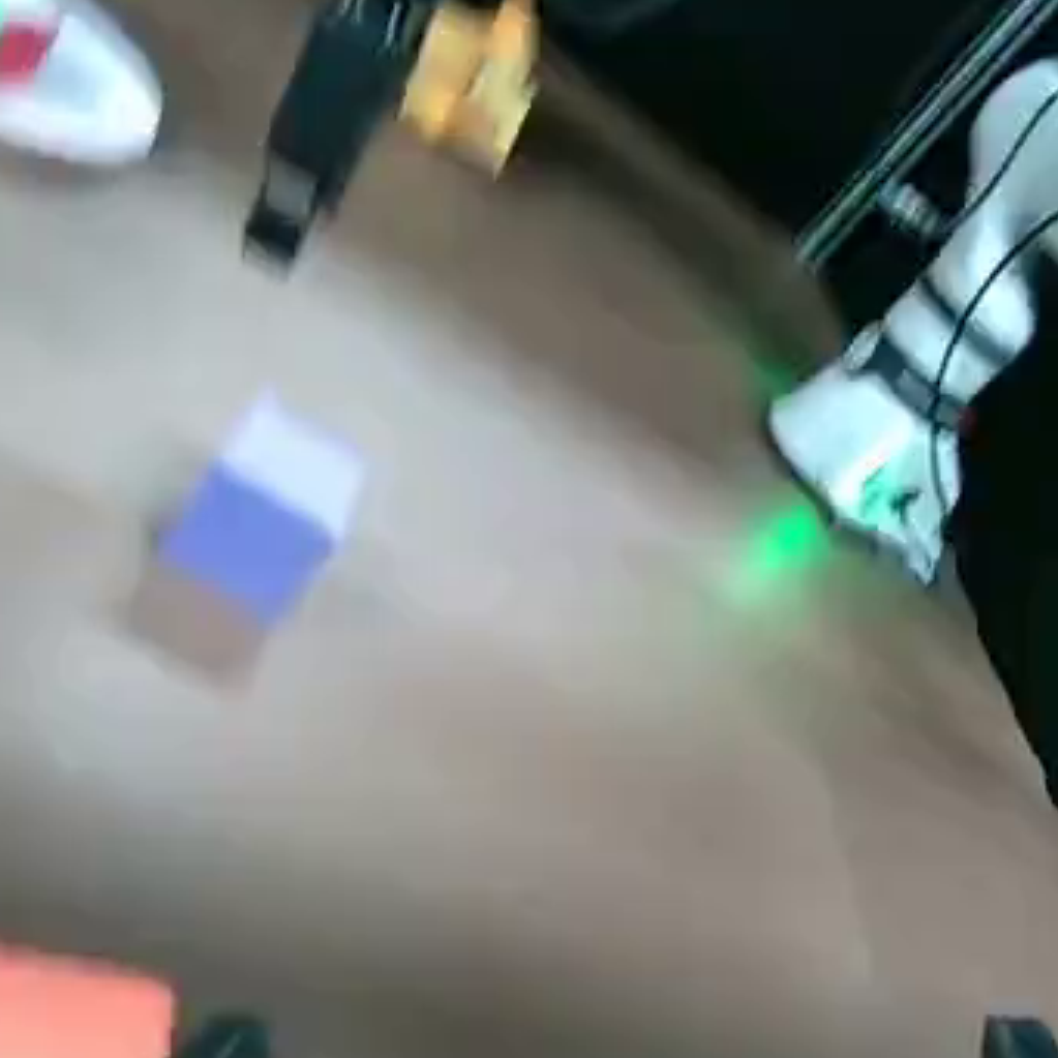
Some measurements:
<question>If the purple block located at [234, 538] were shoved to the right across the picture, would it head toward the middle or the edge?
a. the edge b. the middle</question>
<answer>b</answer>
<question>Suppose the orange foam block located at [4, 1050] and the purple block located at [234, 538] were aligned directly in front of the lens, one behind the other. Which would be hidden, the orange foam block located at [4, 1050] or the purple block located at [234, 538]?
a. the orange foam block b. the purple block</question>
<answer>b</answer>
